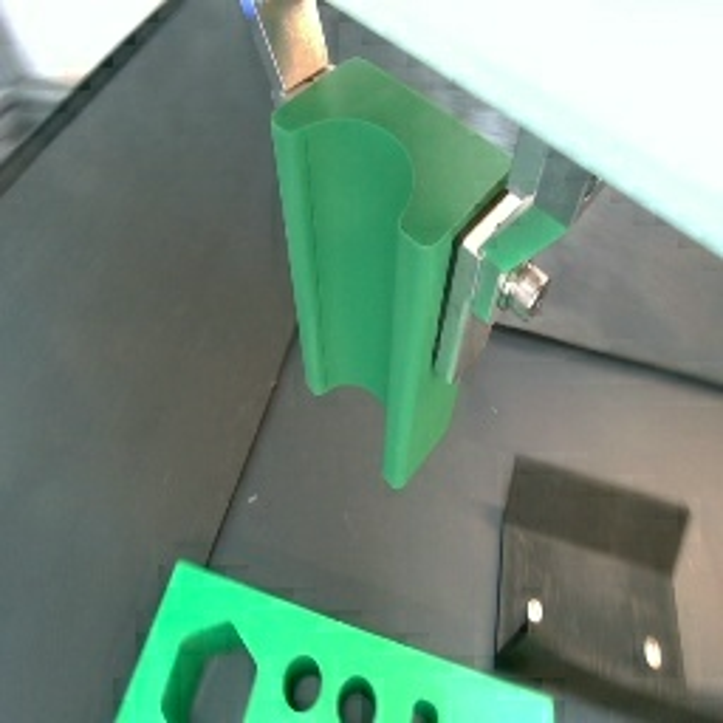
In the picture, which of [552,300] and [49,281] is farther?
[552,300]

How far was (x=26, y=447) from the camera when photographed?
0.831 feet

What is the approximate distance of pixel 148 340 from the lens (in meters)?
0.315

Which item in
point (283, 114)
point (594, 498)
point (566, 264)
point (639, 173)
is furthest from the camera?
point (566, 264)

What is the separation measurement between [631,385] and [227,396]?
353 mm

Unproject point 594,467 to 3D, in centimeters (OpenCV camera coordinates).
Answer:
(19.7, 6.3, 35.9)

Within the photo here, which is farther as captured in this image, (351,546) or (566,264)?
(566,264)

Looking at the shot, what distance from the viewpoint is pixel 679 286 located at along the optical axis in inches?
15.05

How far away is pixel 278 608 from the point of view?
264 mm

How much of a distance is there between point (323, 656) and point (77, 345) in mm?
211

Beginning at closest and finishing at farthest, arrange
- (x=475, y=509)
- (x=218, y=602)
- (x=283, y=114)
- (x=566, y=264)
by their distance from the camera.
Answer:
1. (x=283, y=114)
2. (x=218, y=602)
3. (x=475, y=509)
4. (x=566, y=264)

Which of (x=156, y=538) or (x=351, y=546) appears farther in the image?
(x=351, y=546)

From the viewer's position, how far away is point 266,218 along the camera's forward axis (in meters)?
0.415

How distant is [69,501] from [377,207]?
23.7 centimetres

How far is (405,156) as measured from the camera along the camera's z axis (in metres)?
0.128

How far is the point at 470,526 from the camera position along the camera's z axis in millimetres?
338

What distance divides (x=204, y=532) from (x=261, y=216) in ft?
0.710

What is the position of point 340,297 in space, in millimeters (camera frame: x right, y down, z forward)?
(-5, -20, 177)

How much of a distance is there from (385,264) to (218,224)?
0.260m

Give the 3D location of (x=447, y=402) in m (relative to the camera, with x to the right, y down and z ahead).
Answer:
(0.038, 0.012, 0.180)

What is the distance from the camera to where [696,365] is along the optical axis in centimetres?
38.7

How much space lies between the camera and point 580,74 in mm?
65

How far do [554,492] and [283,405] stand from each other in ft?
0.731
